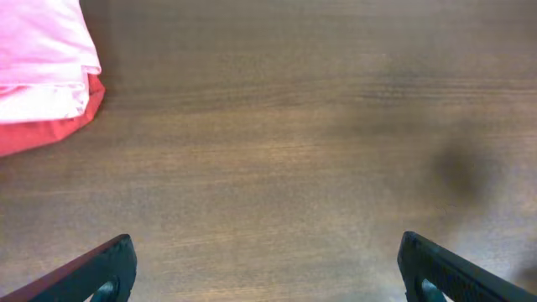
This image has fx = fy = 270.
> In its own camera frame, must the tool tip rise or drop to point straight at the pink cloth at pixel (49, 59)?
up
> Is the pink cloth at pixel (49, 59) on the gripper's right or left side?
left
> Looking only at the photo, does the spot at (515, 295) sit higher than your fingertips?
no
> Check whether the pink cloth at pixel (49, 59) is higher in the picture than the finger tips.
yes
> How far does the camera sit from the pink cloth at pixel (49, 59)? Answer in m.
0.314
